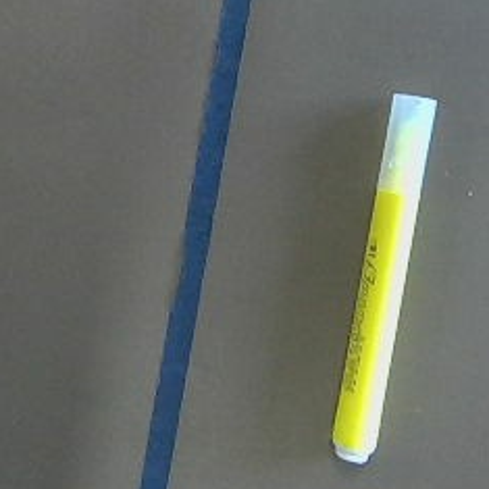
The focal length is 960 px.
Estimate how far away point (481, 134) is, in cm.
35.3
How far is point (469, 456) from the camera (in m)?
0.35
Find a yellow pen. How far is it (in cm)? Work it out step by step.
Position in the image: (410, 113)
Edges: (350, 460), (415, 97)
Size in pixels = √((415 - 350)² + (460 - 97)²) = 369 px
Actual size ≈ 13.2 cm
Distance from the camera = focal length × actual size / size in pixels = 960 × 13.2 / 369 = 34.3 cm
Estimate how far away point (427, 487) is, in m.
0.35
